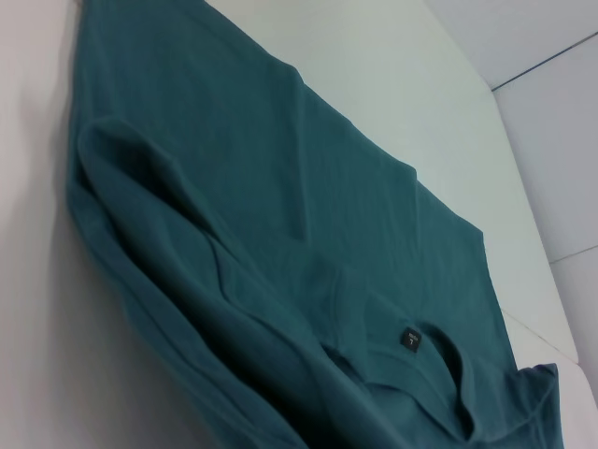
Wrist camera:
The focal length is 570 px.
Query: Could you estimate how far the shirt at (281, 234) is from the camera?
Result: 35.4 centimetres.
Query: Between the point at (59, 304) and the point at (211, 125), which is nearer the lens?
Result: The point at (59, 304).
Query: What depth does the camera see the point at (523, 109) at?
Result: 111.1 centimetres.
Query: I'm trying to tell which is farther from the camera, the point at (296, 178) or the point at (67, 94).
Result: The point at (296, 178).
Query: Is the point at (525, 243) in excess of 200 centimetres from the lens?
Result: Nope.
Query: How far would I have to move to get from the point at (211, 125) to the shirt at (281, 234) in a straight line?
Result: 7.9 centimetres.
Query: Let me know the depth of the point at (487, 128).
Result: 99.4 centimetres.
